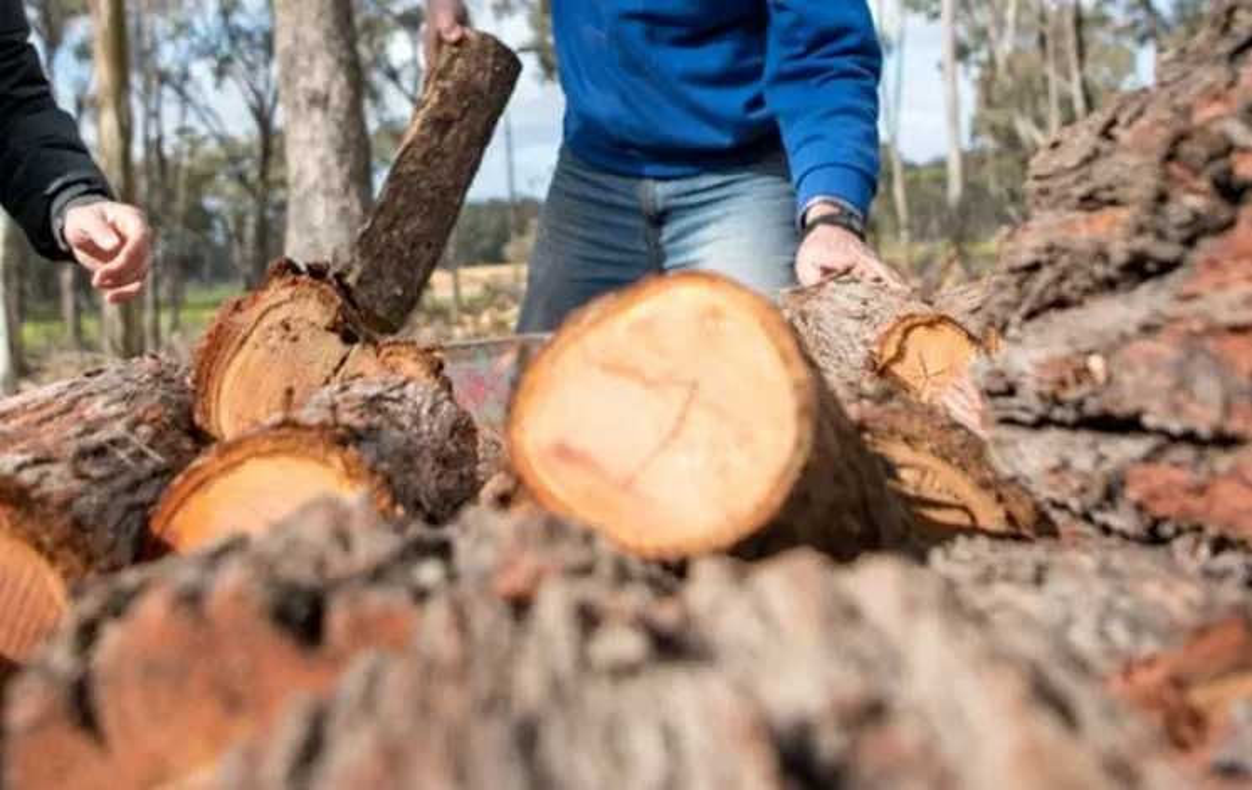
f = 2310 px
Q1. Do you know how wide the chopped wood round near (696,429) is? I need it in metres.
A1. 0.241 metres

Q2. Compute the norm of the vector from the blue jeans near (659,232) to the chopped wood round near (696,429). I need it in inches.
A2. 49.5 inches

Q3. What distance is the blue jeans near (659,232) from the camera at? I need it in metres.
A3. 3.203 metres

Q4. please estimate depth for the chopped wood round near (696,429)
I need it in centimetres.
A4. 197.1 centimetres

